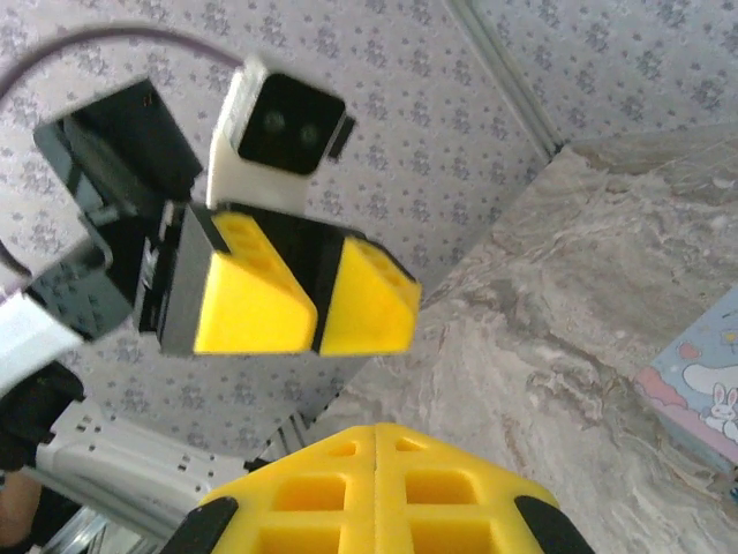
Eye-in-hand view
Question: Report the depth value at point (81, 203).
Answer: 258mm

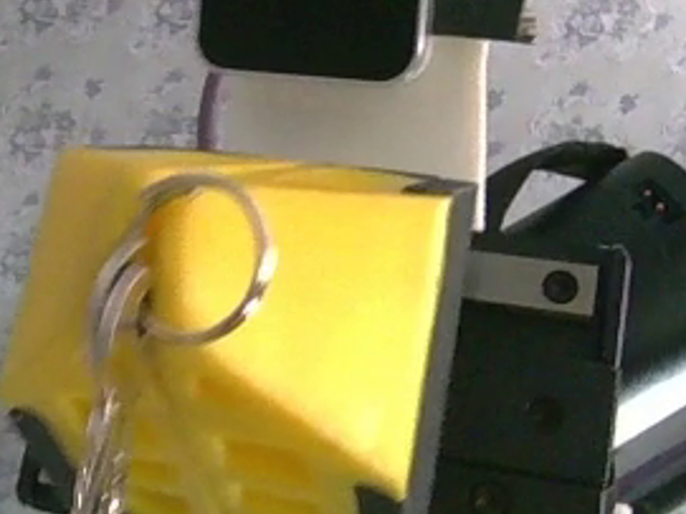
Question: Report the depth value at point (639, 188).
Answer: 247mm

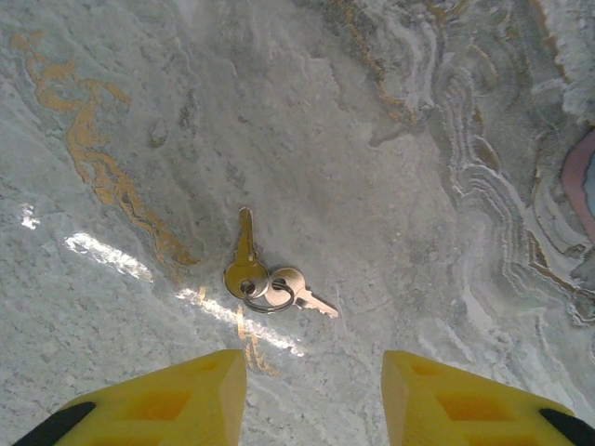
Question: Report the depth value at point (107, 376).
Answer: 118mm

